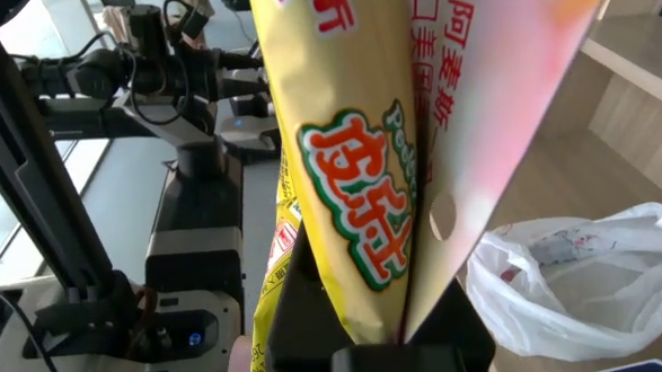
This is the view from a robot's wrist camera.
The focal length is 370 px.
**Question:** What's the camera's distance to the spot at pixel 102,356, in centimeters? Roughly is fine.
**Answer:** 43 cm

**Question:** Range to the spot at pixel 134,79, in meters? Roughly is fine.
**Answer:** 0.56 m

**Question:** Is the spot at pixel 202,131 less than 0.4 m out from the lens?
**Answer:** no

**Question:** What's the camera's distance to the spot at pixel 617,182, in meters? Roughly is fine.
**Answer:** 0.73 m

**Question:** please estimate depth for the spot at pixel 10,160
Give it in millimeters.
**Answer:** 277 mm

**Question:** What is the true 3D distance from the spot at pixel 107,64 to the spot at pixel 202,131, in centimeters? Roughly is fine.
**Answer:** 17 cm

